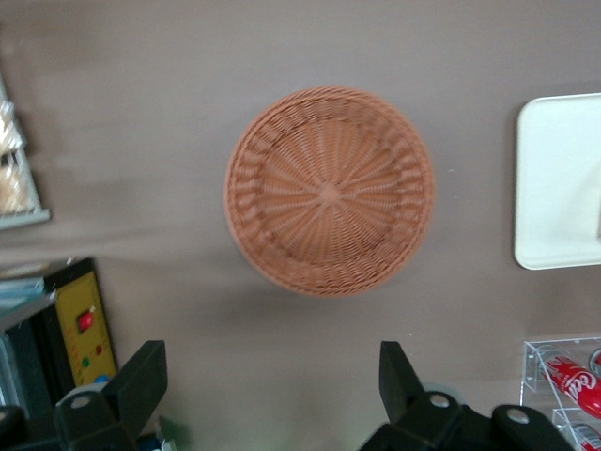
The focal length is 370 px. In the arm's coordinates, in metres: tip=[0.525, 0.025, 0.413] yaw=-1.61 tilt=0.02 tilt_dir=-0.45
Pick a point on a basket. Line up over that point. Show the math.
Basket: pixel (331, 178)
Where the gripper would land: (291, 226)
Gap right in the picture ≈ 0.060 m
Gap up in the picture ≈ 0.072 m
Picture right, in the arm's axes = (cos(yaw), sin(yaw)) = (cos(-1.61), sin(-1.61)) = (-0.039, -0.999)
Picture up, in the arm's axes = (-sin(yaw), cos(yaw)) = (0.999, -0.039)
Move = gap right × picture right + gap up × picture up = 0.060 × (-0.039, -0.999) + 0.072 × (0.999, -0.039) = (0.070, -0.063) m
New position = tip + move = (0.525, 0.025) + (0.070, -0.063) = (0.595, -0.038) m
Length of the move = √(0.070² + (-0.063)²) = 0.094 m
Lined up before moving (within 0.02 m)? 0.094 ≥ 0.02, so no
